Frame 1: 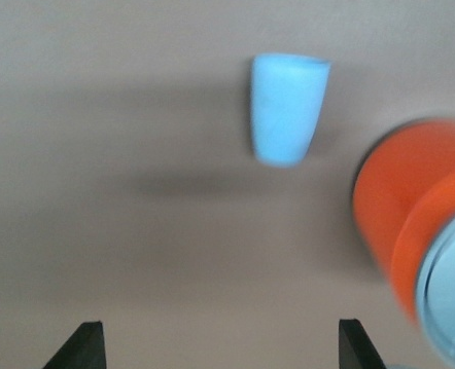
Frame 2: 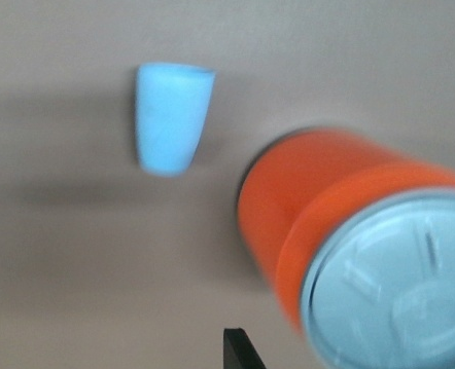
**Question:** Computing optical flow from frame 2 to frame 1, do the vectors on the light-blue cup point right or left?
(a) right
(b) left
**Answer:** (a) right

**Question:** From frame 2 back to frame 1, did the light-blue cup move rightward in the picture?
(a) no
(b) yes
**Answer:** (b) yes

